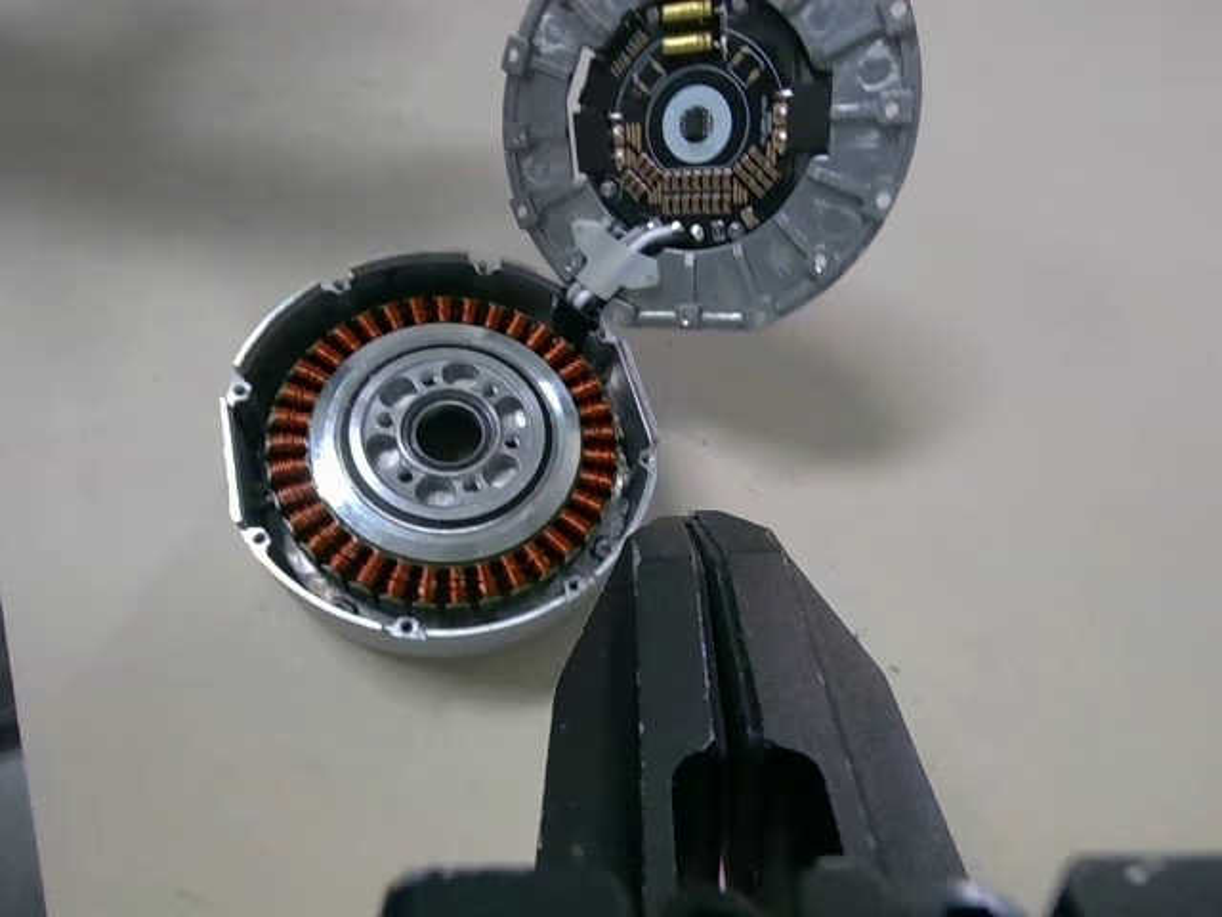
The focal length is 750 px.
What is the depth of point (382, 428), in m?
0.15
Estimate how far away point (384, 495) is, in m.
0.15
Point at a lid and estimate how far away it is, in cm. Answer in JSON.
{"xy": [711, 151], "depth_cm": 15.3}
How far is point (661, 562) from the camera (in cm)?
8.0
